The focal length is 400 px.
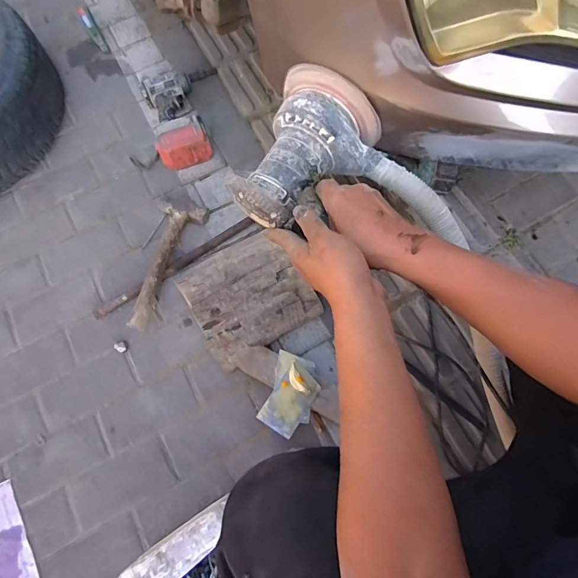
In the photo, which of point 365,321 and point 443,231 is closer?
point 365,321

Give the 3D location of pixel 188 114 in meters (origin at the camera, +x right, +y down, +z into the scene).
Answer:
(-0.258, -0.451, 1.029)

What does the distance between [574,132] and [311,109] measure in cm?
33.7

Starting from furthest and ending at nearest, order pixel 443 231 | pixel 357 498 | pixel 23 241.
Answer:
pixel 23 241 > pixel 443 231 > pixel 357 498

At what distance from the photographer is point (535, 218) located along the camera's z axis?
3.045ft

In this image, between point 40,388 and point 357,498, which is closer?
point 357,498

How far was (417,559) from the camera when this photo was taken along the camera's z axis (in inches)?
10.88

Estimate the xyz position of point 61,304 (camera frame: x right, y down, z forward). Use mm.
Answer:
(-505, 35, 887)

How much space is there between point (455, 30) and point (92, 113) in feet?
3.142

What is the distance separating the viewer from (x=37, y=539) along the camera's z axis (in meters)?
0.759

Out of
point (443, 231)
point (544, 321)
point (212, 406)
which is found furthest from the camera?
point (212, 406)

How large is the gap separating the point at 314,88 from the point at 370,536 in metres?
0.476

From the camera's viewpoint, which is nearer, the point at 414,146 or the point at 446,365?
the point at 414,146

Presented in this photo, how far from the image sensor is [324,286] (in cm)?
42.0

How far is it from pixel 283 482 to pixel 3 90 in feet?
3.275

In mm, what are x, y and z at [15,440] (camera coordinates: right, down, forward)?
(-551, 305, 806)

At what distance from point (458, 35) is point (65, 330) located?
2.886 feet

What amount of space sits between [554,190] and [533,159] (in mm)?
512

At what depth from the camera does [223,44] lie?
1118 mm

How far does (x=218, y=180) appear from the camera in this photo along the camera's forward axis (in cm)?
98.5

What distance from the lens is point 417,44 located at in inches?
16.06

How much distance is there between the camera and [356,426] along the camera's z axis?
13.45 inches

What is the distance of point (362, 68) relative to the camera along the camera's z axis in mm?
459
